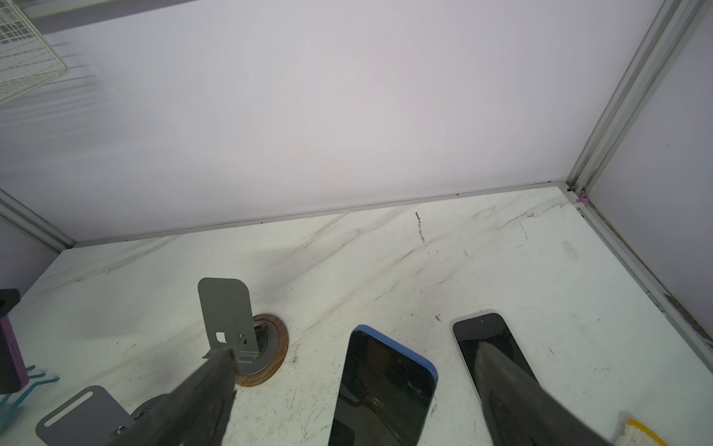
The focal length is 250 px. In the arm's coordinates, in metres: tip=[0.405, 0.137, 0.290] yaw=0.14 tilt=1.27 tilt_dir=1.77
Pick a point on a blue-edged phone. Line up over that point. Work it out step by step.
Blue-edged phone: at (386, 386)
Going straight down, the gripper lands at: (387, 429)
Offset right in the picture ≈ 0.003 m
Offset up in the picture ≈ 0.021 m
Picture right, in the arm's axes = (cos(yaw), sin(yaw)) = (cos(0.14), sin(0.14)) = (0.990, 0.140)
Picture up, in the arm's axes = (-sin(yaw), cos(yaw)) = (-0.140, 0.990)
Move = offset right × picture right + offset up × picture up = 0.003 × (0.990, 0.140) + 0.021 × (-0.140, 0.990) = (0.000, 0.021) m
Target = tip + move = (0.405, 0.137) + (0.000, 0.021) = (0.405, 0.158) m
Distance to move = √(0.000² + 0.021²) = 0.021 m
Already lined up (within 0.02 m)? 0.021 ≥ 0.02, so no
